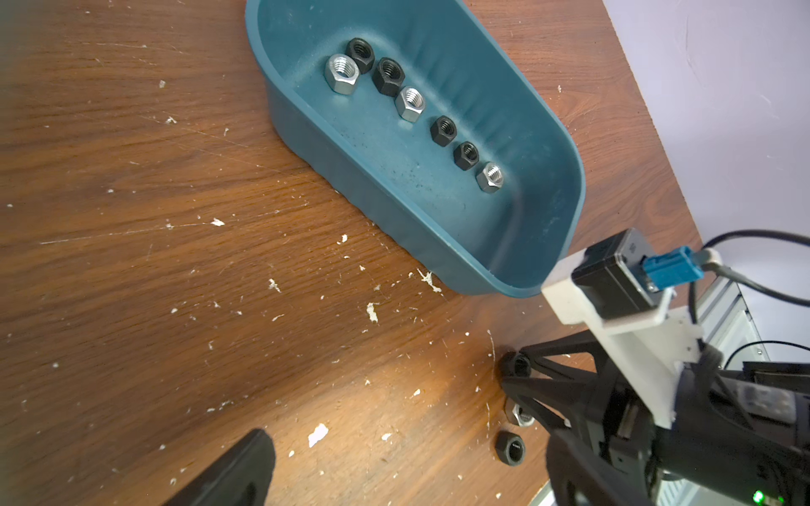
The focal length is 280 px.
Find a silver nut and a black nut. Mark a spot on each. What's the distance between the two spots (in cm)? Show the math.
Silver nut: pixel (341, 71), depth ≈ 23.3 cm
Black nut: pixel (389, 74), depth ≈ 25.3 cm
Offset across the image ≈ 3.9 cm
Depth offset = 25.3 - 23.3 = 2.0 cm
Distance = √(offset across the image² + depth offset²) = √(3.9² + 2.0²) = 4.4 cm
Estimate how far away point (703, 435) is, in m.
0.143
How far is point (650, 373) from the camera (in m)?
0.150
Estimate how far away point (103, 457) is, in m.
0.140
